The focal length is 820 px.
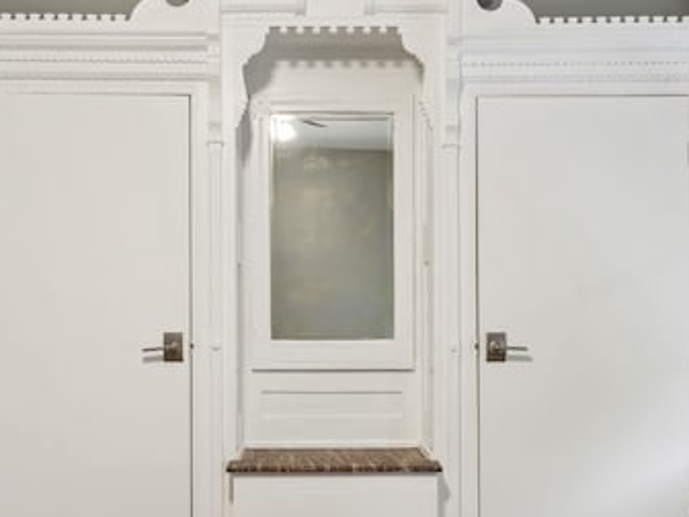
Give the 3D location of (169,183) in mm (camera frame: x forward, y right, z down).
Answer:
(3008, -638, -269)

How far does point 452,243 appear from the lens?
9.87 feet

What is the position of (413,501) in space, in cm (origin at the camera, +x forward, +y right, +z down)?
(284, 24, 86)

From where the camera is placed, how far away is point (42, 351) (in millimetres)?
2952

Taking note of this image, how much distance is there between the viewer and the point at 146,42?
3.01 metres

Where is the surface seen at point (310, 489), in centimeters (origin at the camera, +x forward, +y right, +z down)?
(283, -12, 81)

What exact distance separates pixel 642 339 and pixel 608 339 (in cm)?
13

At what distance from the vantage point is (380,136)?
3.29 meters

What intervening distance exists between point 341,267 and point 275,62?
33.2 inches

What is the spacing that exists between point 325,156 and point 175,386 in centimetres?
107

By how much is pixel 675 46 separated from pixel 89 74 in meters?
2.12

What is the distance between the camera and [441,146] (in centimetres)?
303

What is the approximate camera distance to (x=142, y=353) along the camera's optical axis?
9.73 ft

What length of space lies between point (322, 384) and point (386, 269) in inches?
20.5

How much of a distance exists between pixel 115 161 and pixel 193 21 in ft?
1.89

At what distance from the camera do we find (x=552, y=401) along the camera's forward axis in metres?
2.98

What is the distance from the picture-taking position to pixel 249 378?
321 cm

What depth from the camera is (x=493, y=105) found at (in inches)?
120
